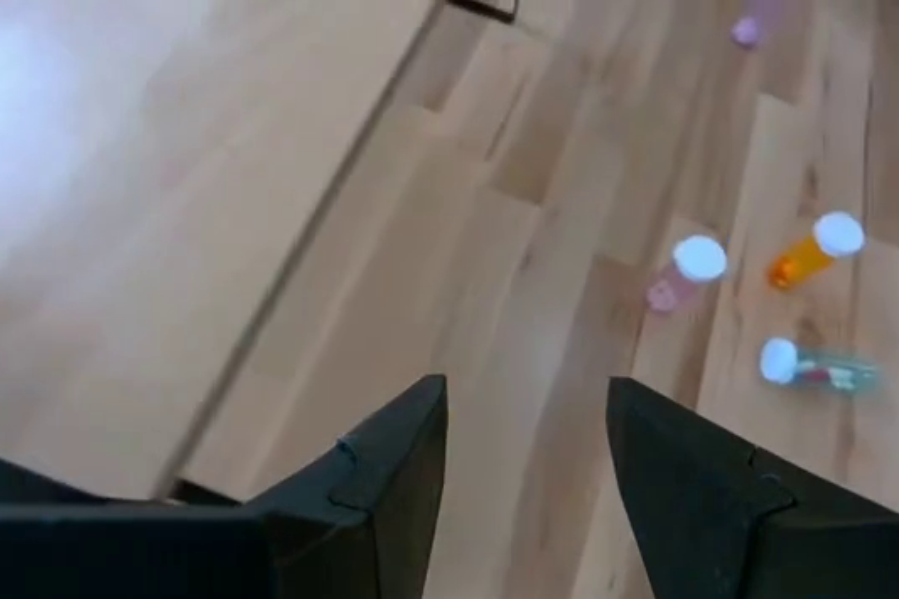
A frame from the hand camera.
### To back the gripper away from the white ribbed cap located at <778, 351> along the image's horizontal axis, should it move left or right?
Left.

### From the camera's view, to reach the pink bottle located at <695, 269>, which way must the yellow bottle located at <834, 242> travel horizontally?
Left.

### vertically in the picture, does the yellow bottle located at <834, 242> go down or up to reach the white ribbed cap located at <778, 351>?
Down.

